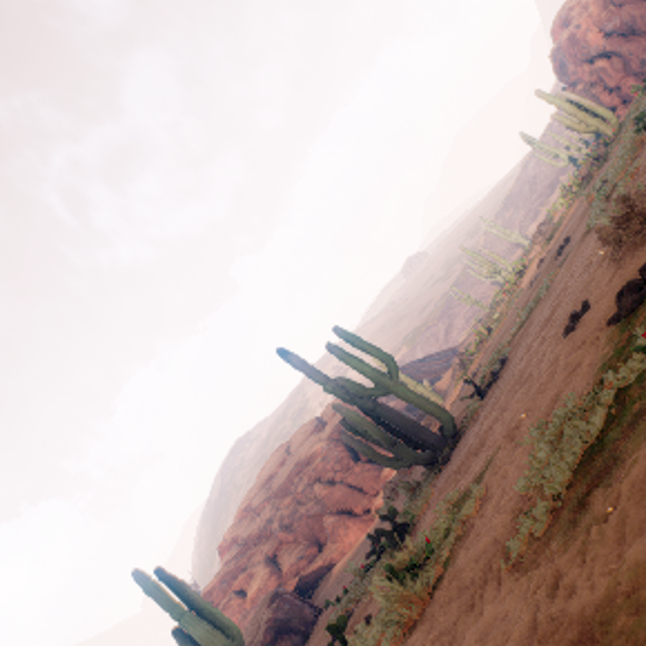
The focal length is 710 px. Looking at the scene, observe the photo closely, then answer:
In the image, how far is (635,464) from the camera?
3.47 meters

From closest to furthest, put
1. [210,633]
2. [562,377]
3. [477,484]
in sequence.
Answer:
[562,377] < [477,484] < [210,633]

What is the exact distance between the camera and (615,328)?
229 inches

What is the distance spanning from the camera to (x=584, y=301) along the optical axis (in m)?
8.28

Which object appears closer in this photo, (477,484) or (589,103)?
(477,484)

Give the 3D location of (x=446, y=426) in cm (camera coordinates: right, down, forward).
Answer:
(227, 196, 1375)

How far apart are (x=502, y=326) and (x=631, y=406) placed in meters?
17.5

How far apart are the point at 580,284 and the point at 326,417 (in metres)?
21.0

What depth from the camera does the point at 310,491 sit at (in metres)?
25.3

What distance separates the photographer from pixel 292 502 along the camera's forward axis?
25.9 m

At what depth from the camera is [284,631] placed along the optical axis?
18.7 m

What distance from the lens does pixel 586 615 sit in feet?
9.83

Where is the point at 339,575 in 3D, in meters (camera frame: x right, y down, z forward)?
(0.40, 7.23, 20.51)

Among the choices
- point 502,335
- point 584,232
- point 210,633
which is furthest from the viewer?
point 502,335

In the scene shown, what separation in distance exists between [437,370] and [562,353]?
3579 centimetres

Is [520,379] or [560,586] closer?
[560,586]

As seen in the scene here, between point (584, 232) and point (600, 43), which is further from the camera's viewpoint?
point (600, 43)

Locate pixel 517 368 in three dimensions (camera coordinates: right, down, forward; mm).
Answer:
(2909, 696, 11179)

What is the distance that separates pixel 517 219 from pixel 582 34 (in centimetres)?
4411

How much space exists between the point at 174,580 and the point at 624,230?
9766 mm

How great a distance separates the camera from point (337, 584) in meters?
19.7

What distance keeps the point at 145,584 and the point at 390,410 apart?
18.4 feet

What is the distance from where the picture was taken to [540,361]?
9160 millimetres
